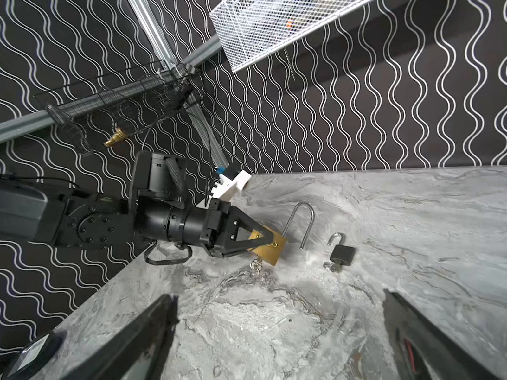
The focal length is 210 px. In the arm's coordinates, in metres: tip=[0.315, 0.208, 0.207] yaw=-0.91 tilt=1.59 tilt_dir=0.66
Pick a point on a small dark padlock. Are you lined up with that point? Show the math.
Small dark padlock: at (342, 256)
Going straight down, the gripper lands: below the picture
Gap right in the picture ≈ 0.041 m
Gap up in the picture ≈ 0.193 m
Picture right, in the arm's axes = (cos(yaw), sin(yaw)) = (cos(-0.91), sin(-0.91)) = (0.614, -0.790)
Picture up, in the arm's axes = (-sin(yaw), cos(yaw)) = (0.790, 0.614)
Move = gap right × picture right + gap up × picture up = 0.041 × (0.614, -0.790) + 0.193 × (0.790, 0.614) = (0.178, 0.086) m
Target = tip + move = (0.315, 0.208) + (0.178, 0.086) = (0.493, 0.294) m
Distance to move = √(0.178² + 0.086²) = 0.198 m
Lined up (within 0.02 m)? 0.198 ≥ 0.02, so no
